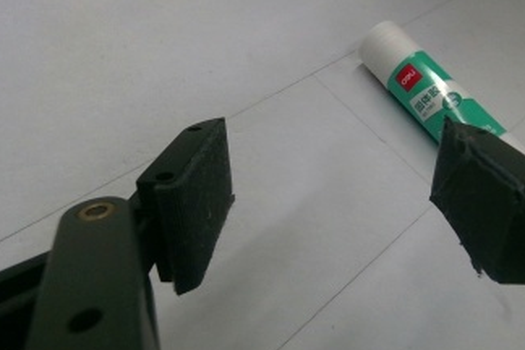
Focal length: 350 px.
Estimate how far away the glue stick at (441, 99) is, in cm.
15.8
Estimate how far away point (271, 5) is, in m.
0.21
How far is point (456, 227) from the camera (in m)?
0.10
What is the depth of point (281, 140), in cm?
16.5
